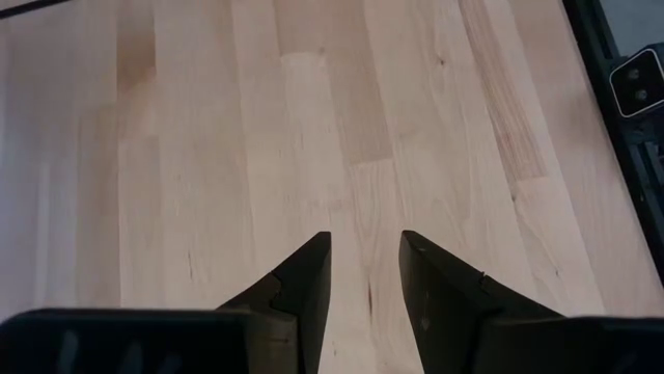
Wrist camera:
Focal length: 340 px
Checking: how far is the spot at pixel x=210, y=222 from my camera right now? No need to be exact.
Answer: Close to 324 mm.
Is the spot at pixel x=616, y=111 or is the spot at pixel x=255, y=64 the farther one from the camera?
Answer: Looks like the spot at pixel x=255, y=64.
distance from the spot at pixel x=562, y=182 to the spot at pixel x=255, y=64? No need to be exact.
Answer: My estimate is 314 mm.
